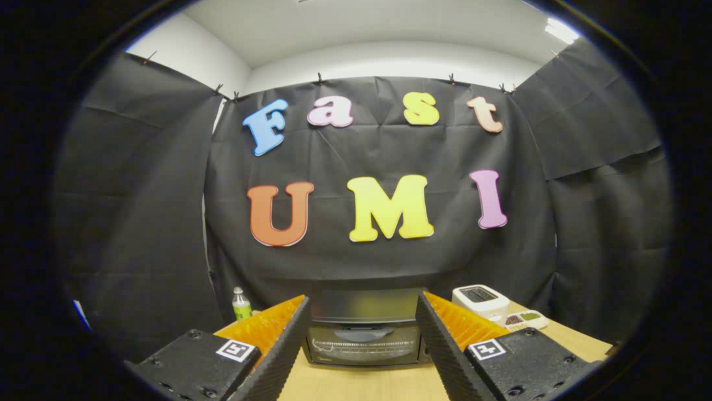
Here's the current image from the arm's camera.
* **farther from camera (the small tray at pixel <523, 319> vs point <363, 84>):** point <363, 84>
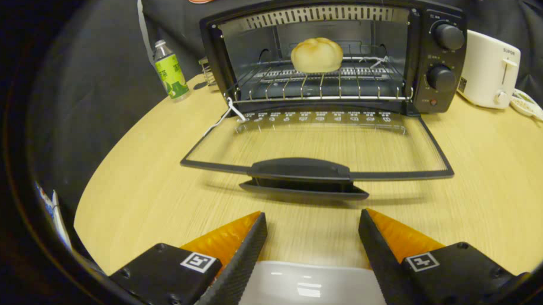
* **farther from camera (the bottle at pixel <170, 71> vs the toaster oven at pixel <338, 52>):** the bottle
